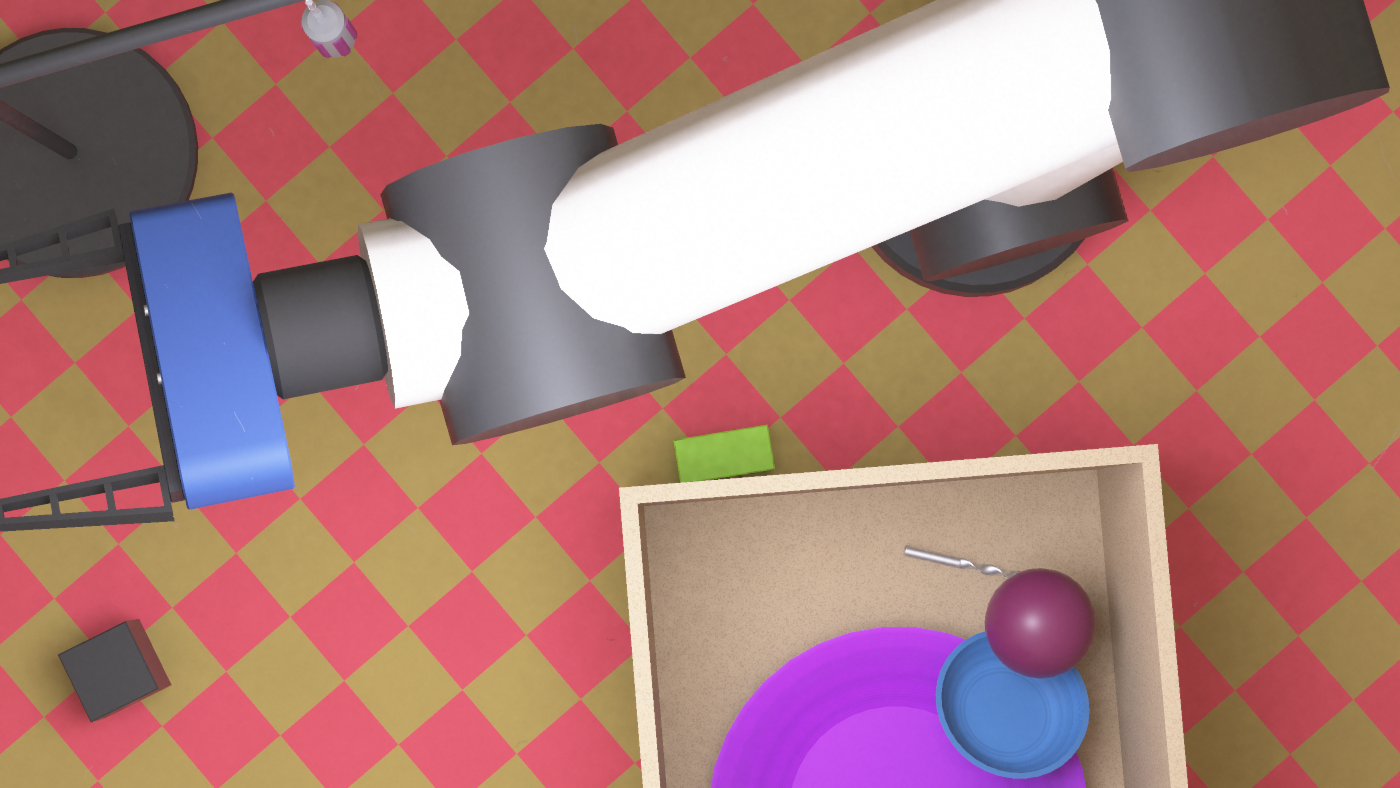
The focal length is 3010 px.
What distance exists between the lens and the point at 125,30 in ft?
4.448

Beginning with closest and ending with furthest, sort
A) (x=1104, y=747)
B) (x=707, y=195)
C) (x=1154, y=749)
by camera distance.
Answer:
(x=707, y=195) → (x=1154, y=749) → (x=1104, y=747)

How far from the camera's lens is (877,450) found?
5.309 feet

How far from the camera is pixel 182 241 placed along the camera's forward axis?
1.308 metres

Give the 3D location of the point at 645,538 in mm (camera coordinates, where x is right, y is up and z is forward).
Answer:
(-29, -76, 1583)

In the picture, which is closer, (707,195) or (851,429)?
(707,195)

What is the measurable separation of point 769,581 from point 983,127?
0.481 meters

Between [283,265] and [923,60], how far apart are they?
53.7cm

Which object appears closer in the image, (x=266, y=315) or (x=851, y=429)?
(x=266, y=315)

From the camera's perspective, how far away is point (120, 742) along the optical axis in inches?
63.44

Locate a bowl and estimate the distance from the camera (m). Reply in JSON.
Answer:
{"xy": [1009, 713], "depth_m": 1.575}

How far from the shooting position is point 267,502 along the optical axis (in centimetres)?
161.7

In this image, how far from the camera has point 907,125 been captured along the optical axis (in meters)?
1.194

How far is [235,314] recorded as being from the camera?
1292 mm

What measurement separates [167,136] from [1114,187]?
507 millimetres

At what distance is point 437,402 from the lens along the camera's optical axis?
1.619 m

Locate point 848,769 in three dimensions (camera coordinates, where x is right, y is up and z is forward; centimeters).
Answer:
(7.9, -20.0, 160.4)

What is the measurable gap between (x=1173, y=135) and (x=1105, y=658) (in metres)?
0.534

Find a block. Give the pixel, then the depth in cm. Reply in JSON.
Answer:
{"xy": [724, 454], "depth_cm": 160.3}
